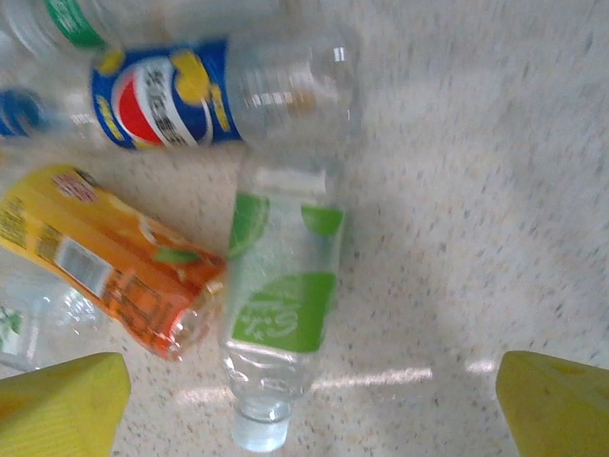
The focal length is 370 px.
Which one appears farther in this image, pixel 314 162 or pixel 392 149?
pixel 392 149

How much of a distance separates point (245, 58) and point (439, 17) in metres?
0.116

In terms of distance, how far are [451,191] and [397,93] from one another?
0.214 feet

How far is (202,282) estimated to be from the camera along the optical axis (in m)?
0.190

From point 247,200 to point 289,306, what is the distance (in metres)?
0.054

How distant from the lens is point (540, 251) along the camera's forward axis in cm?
20.6

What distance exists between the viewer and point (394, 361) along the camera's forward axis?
0.225 meters

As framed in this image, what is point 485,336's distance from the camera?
0.214 meters

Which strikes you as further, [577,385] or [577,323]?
[577,323]

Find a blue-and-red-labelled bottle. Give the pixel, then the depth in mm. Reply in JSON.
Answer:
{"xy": [190, 90], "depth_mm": 179}

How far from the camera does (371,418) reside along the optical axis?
0.752 feet

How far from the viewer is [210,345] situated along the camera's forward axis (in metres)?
0.247

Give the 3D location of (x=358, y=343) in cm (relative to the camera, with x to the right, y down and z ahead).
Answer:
(3.2, 6.8, 22.8)

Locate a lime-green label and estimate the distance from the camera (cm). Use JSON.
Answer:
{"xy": [281, 295], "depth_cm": 17.7}

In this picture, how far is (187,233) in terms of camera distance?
247 millimetres

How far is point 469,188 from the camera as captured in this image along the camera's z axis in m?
0.212

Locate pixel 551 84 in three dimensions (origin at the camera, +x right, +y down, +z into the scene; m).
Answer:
(0.134, -0.081, 0.201)

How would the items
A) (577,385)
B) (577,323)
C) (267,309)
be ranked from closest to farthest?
1. (577,385)
2. (267,309)
3. (577,323)

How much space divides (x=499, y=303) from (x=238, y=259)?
0.149 metres

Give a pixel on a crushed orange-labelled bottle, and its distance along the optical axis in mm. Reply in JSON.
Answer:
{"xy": [105, 257], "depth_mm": 191}
